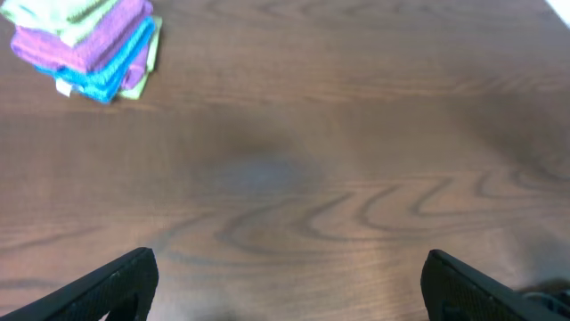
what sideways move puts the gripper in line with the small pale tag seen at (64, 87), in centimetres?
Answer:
left 29.9 centimetres
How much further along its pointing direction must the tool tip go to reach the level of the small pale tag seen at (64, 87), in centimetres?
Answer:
about 31.7 centimetres
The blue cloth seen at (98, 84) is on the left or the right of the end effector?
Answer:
left
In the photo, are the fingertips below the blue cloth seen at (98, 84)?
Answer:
yes
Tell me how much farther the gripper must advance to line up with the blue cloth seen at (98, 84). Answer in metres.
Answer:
about 0.337 metres
